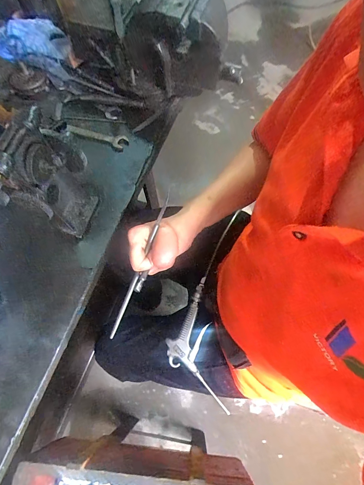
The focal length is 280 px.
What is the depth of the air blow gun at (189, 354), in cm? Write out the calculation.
Edge pixels: (203, 276), (229, 416)
Physical span ≈ 27.3 cm
Span in the image = √((229 - 203)² + (416 - 276)²) = 142 px
Depth = focal length × physical span / span in the image = 280 × 27.3 / 142 = 53.8 cm
